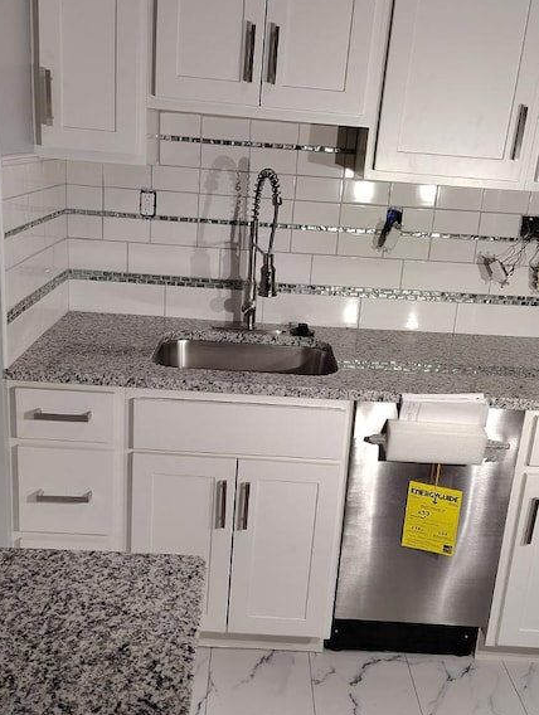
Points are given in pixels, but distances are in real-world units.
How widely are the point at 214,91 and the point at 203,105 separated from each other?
1.9 inches

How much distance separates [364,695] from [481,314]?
4.37ft

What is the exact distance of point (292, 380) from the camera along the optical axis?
6.97 ft

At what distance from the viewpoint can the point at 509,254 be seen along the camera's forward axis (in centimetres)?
263

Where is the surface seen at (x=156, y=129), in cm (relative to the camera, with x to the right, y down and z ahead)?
(-36, -73, 243)

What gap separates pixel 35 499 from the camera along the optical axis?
2183 mm

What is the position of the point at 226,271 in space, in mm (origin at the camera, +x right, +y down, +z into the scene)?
(-150, -297, 2605)

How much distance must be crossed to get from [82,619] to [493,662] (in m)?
1.78

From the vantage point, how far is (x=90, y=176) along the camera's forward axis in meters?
2.51

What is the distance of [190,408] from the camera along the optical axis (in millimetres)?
2112

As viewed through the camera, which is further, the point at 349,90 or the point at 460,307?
the point at 460,307

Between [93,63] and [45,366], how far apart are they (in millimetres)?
835

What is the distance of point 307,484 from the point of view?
217 centimetres

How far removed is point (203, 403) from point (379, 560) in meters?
0.71

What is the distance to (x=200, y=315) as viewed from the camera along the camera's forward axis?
2641mm

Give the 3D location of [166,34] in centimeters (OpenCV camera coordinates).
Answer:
(-28, -88, 207)

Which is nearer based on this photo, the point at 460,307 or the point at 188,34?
the point at 188,34

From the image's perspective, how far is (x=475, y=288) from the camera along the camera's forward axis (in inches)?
104

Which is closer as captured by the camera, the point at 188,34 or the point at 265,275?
the point at 188,34

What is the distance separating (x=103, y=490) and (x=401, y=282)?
1.23 metres

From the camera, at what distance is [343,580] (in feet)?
7.41
